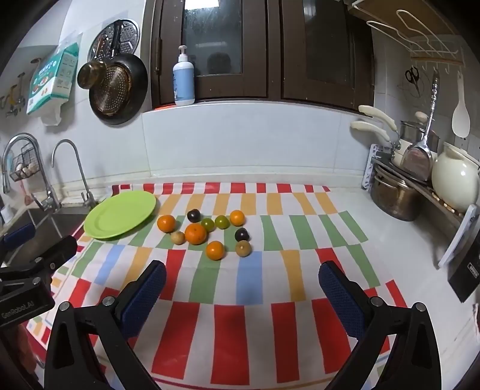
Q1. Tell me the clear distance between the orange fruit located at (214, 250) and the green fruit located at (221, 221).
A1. 6.7 cm.

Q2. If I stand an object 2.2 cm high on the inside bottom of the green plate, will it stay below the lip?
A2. No.

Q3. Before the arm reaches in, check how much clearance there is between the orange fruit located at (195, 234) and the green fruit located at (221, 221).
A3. 4.0 cm.

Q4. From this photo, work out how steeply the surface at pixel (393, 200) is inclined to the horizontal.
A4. 86 deg.

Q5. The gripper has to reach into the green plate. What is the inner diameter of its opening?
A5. 19.2 cm.

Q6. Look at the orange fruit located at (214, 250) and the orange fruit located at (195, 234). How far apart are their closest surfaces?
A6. 2.8 cm.

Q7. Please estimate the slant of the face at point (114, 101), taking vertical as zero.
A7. 6 deg.

